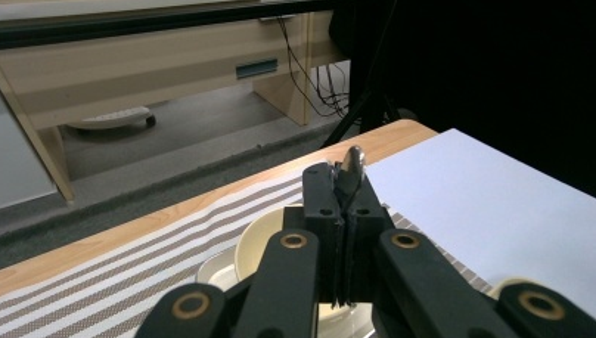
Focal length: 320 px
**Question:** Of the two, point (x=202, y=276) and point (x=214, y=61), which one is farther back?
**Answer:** point (x=214, y=61)

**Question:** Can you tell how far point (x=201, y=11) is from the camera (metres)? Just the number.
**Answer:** 0.898

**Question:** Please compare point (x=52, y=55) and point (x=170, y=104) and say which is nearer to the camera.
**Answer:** point (x=52, y=55)

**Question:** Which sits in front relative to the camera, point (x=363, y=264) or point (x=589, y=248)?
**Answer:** point (x=363, y=264)

